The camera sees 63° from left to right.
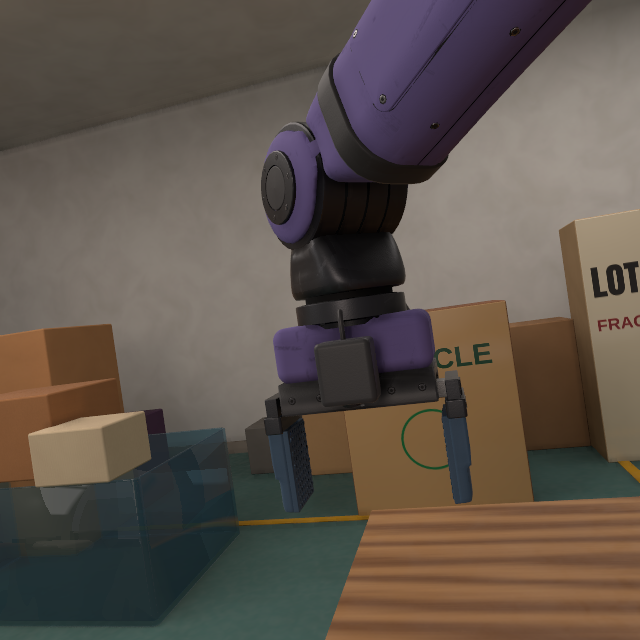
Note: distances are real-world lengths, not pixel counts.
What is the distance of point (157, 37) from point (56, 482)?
3039mm

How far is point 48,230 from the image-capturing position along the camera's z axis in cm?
510.4

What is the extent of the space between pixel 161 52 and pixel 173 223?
56.94 inches

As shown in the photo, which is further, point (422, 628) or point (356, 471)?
point (356, 471)

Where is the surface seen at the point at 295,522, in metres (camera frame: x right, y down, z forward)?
(-0.133, 1.103, 2.855)

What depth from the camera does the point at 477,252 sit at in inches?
164.14

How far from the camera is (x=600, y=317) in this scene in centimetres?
307.0

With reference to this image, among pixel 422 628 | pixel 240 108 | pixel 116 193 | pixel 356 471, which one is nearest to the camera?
pixel 422 628

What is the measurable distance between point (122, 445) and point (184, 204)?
308.4 centimetres

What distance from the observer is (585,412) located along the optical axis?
344.7 centimetres

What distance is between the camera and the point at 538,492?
110.55 inches

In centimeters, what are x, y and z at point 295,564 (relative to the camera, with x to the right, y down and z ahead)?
(-11.1, 111.1, 238.2)

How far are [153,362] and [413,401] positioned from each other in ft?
15.990

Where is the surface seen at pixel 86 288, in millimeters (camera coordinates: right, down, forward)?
(-2240, -302, 5029)

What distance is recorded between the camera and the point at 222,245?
15.358 feet

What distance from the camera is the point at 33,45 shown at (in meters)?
3.525

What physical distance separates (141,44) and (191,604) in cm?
355.0

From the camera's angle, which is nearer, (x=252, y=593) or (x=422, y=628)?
(x=422, y=628)

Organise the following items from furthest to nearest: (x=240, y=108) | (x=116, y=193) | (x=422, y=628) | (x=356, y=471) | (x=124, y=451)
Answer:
(x=116, y=193) > (x=240, y=108) > (x=356, y=471) > (x=124, y=451) > (x=422, y=628)

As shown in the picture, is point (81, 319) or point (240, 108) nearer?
point (240, 108)

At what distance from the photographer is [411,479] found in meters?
2.744

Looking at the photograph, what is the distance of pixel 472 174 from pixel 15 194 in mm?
4340

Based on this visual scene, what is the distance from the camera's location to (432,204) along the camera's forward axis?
13.901ft
